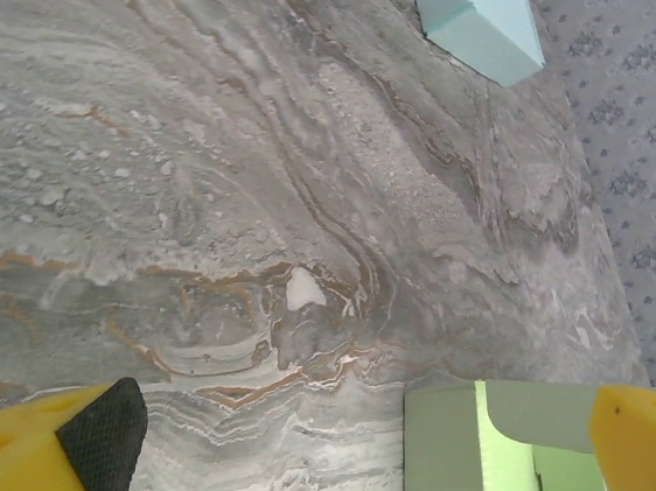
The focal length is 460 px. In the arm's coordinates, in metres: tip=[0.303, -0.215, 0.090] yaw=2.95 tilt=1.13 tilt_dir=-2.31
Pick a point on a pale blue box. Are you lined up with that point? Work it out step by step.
Pale blue box: pixel (473, 1)
Where the gripper would land if lowered straight down: (177, 422)
Error right in the picture ~ 0.144 m
Error up in the picture ~ 0.282 m
Picture right, in the arm's axes = (cos(yaw), sin(yaw)) = (cos(2.95), sin(2.95)) = (-0.982, 0.190)
Picture up, in the arm's axes = (-sin(yaw), cos(yaw)) = (-0.190, -0.982)
Move = error right * picture right + error up * picture up = 0.144 * (-0.982, 0.190) + 0.282 * (-0.190, -0.982) = (-0.195, -0.250) m
New position = tip + move = (0.303, -0.215) + (-0.195, -0.250) = (0.108, -0.465) m
Distance to move = sqrt((-0.195)**2 + (-0.250)**2) = 0.317 m
Lined up (within 0.02 m)? 0.317 >= 0.02, so no
